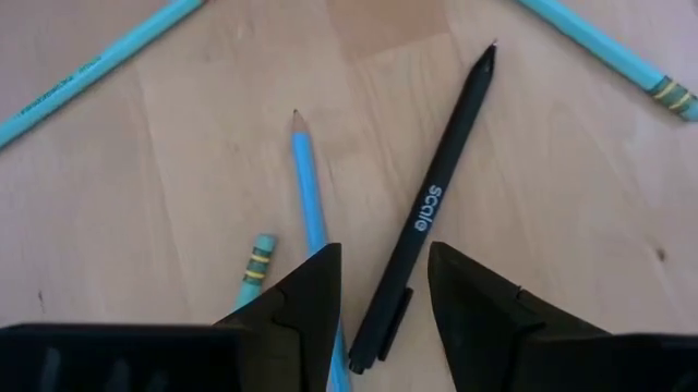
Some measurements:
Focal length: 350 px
- Quick one: is the pencil seen at (311, 205) right or left of the gripper in the frame?
- Left
- Relative to the black pen seen at (390, 297), where is the pencil seen at (311, 205) along the camera's left/right, up/down and forward/back axes? Report lengths in inches.
- Left 1.2 in; up 1.4 in; forward 0.4 in
